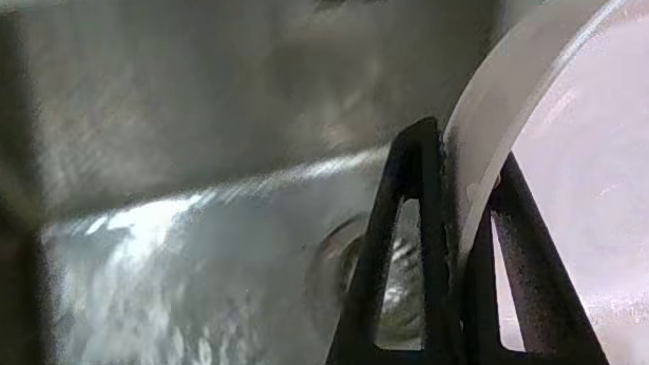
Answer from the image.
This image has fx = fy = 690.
1. What's the range from the camera to the spot at (49, 230)?
[A] 50.8cm [B] 75.5cm
A
2. Can you measure the spot at (49, 230) to the spot at (267, 230)?
[A] 27.8cm [B] 8.7cm [C] 15.6cm [D] 4.9cm
C
3. Is the spot at (267, 230) located more distant from the camera compared to the spot at (245, 82)?
[A] Yes [B] No
A
4. the depth at the spot at (311, 5)?
[A] 73.8cm [B] 39.6cm
B
